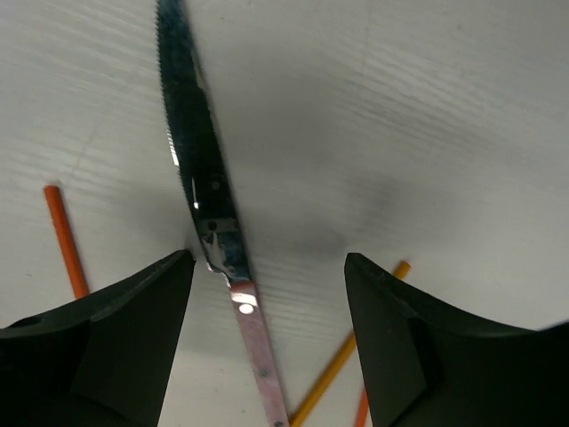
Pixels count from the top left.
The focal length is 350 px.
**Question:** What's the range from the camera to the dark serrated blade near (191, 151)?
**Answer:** Around 12.9 cm.

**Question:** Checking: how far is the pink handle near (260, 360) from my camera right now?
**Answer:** Around 18.4 cm.

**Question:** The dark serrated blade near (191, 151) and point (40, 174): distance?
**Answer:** Around 5.8 cm.

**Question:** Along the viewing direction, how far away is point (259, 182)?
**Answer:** Around 13.7 cm.

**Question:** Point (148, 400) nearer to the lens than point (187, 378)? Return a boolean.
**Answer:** True

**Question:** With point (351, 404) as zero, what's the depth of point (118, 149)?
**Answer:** Around -8.5 cm.

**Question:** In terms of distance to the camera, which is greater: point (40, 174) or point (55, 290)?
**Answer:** Point (55, 290).

